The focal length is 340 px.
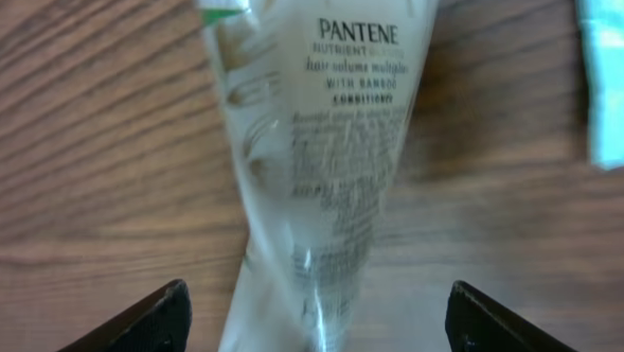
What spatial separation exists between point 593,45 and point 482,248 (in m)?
0.074

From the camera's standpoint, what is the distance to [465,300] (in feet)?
0.272

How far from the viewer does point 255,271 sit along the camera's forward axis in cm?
15.2

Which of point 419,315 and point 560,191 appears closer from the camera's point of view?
point 560,191

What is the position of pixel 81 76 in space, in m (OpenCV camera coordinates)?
(-0.090, -0.039, 0.134)

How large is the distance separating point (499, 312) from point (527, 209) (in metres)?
0.061

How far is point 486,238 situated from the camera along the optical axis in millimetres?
126

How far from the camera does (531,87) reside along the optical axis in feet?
0.344

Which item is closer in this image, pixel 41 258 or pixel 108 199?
pixel 108 199

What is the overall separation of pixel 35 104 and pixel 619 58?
0.680 ft

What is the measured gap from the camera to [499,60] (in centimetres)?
10.4

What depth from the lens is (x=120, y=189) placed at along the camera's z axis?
5.92 inches

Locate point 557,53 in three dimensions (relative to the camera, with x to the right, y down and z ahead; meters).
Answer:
(0.074, -0.037, 0.100)

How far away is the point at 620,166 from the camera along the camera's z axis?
0.108 metres

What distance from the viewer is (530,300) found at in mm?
132

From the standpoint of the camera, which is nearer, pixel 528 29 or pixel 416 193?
pixel 528 29
